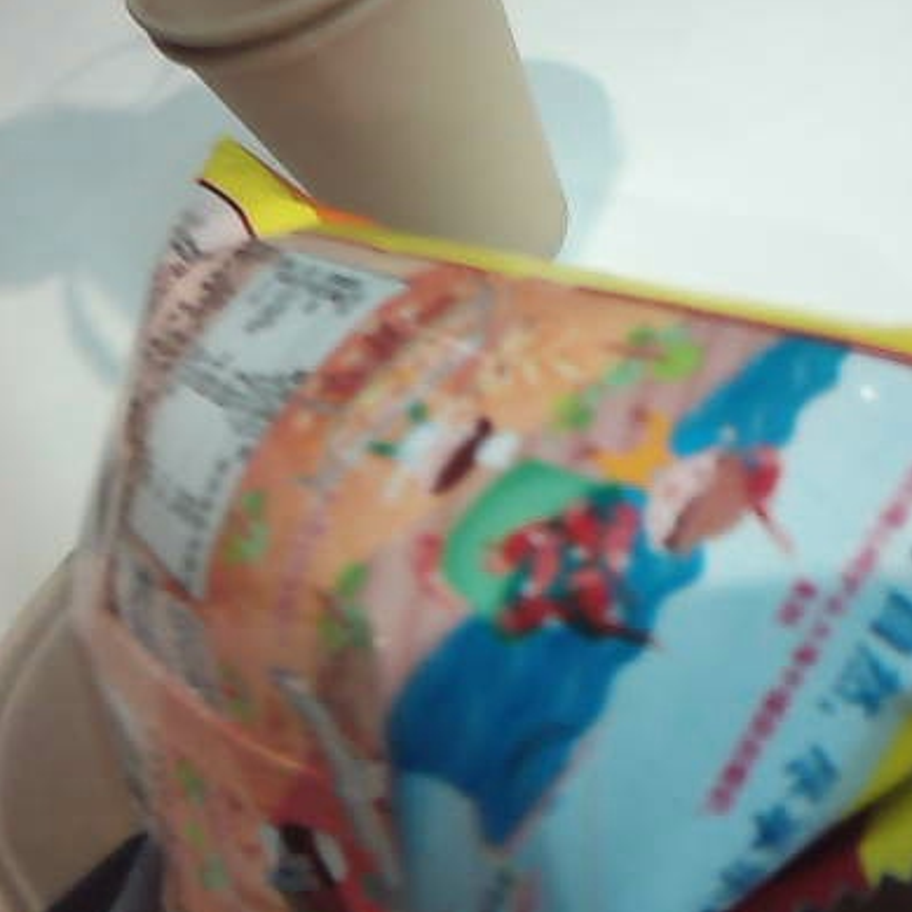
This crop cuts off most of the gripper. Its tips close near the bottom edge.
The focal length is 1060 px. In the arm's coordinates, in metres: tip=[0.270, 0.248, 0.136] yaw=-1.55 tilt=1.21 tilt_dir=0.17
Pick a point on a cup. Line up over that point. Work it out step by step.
Cup: pixel (341, 19)
Where the gripper would land: (455, 871)
Gap right in the image ≈ -0.039 m
Gap up in the image ≈ 0.160 m
Image right, in the arm's axes = (cos(yaw), sin(yaw)) = (cos(-1.55), sin(-1.55)) = (0.021, -1.000)
Image up, in the arm's axes = (-sin(yaw), cos(yaw)) = (1.000, 0.021)
Move = gap right × image right + gap up × image up = -0.039 × (0.021, -1.000) + 0.160 × (1.000, 0.021) = (0.159, 0.042) m
Target = tip + move = (0.270, 0.248) + (0.159, 0.042) = (0.429, 0.290) m
Distance to move = √(0.159² + 0.042²) = 0.164 m
Lined up already (within 0.02 m)? 0.164 ≥ 0.02, so no
